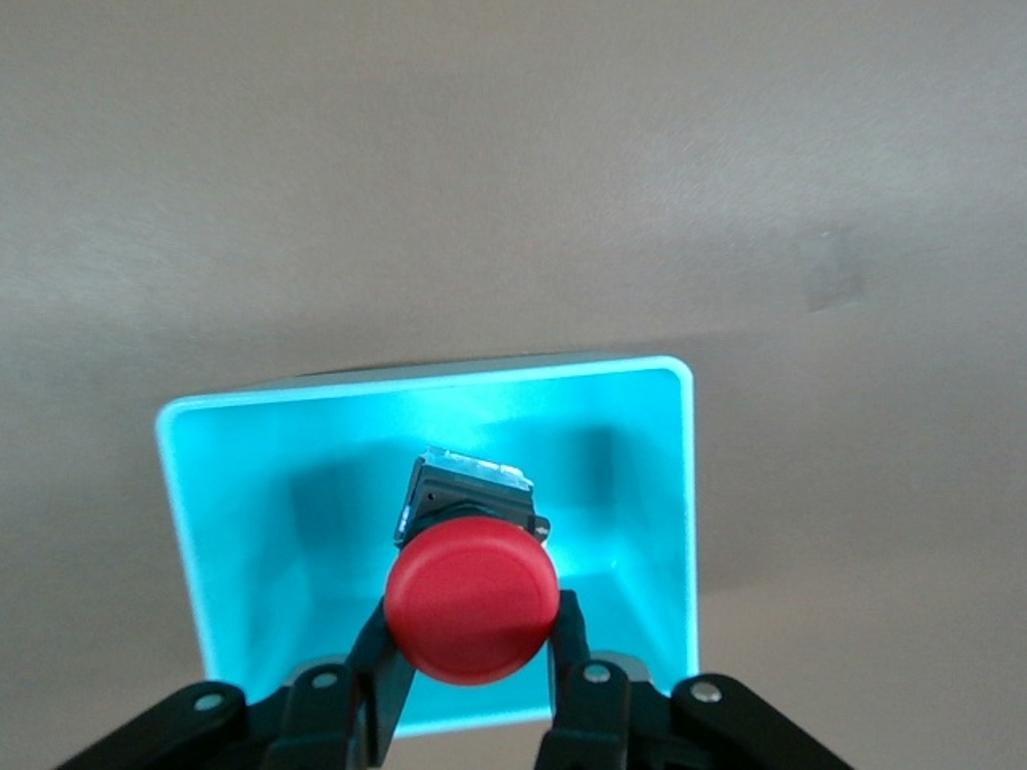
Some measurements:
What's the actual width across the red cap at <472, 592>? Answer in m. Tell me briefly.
For the red cap at <472, 592>, the width is 0.038 m.
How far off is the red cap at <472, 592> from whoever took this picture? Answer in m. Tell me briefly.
The camera sees the red cap at <472, 592> at a depth of 0.134 m.
